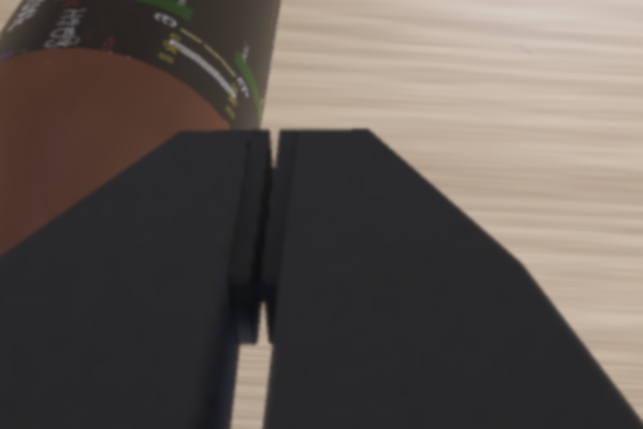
Question: How far does the hand have to reach forward to get level with the bottle?
[A] 3.8 cm
[B] 6.5 cm
Answer: [B] 6.5 cm

Question: From the jaws, how far left or right is the bottle?
[A] right: 3.9 cm
[B] left: 3.9 cm
Answer: [B] left: 3.9 cm

